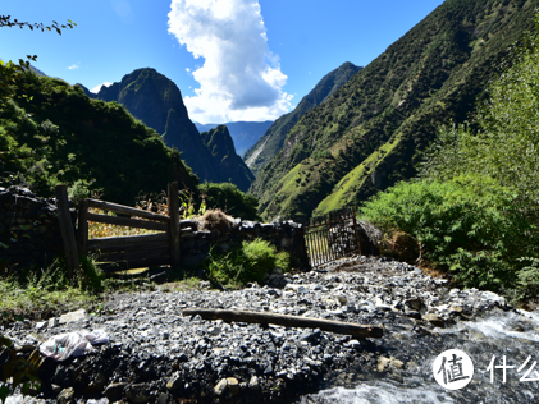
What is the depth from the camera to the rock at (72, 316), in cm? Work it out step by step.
Edge pixels: (58, 320), (86, 313)
True size parallel to the image plane ≈ 39.7 cm
Size in pixels = √((86 − 58)² + (320 − 313)²) = 29 px
Focal length ≈ 310 px
Distance = focal length × true size / size in pixels = 310 × 39.7 / 29 = 424.4 cm
